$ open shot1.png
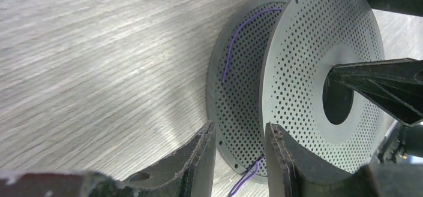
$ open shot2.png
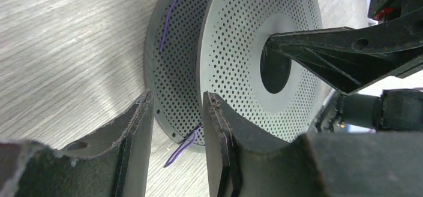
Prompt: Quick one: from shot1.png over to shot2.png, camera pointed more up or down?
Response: Down.

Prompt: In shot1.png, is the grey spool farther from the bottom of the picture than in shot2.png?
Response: No.

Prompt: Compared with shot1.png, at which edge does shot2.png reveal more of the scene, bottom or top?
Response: Bottom.

